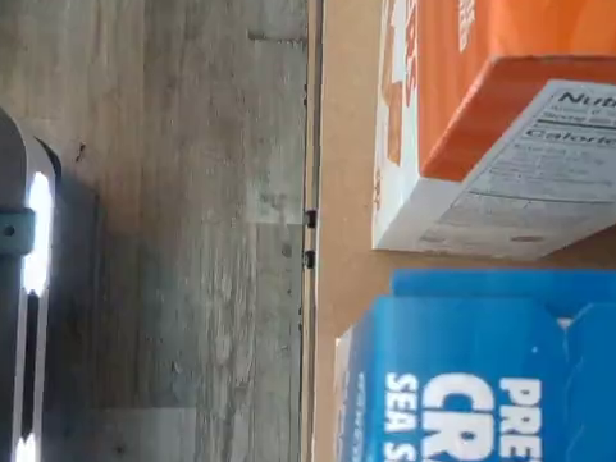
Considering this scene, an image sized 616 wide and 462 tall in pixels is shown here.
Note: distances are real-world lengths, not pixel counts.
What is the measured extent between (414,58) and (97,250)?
87.1 cm

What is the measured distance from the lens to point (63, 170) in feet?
3.429

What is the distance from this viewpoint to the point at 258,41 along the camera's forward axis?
3.558 feet

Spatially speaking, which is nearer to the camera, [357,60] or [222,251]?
[357,60]

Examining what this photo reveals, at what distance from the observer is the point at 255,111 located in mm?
1067

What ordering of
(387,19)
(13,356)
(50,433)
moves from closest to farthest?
(387,19), (13,356), (50,433)

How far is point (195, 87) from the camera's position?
3.511 feet

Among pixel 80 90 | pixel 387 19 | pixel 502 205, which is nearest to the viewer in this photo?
pixel 502 205

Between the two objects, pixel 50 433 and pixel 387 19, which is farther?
pixel 50 433

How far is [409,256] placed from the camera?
12.84 inches

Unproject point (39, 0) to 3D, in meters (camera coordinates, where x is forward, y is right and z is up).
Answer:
(1.086, -0.360, 0.309)

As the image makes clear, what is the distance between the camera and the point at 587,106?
14.1 cm

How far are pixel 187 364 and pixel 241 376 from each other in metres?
0.071

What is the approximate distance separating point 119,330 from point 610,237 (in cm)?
79.3

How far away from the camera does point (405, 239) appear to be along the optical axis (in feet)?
0.971

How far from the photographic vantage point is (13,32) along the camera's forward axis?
3.533ft

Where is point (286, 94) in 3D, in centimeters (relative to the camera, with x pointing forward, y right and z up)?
(107.2, -2.9, 18.8)

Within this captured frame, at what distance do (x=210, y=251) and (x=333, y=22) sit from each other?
2.328 feet

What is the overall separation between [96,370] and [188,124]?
0.344 metres

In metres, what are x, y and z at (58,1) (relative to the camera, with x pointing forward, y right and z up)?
(1.086, -0.335, 0.308)

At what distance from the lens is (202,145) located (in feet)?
3.467

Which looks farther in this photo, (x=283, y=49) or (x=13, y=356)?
(x=283, y=49)

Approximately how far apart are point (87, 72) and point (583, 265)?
88.5 cm
